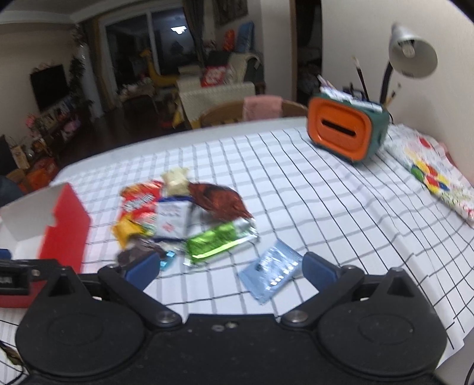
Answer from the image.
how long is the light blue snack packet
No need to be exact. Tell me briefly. That's around 8 cm.
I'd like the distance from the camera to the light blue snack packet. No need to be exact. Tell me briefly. Depth: 29 cm.
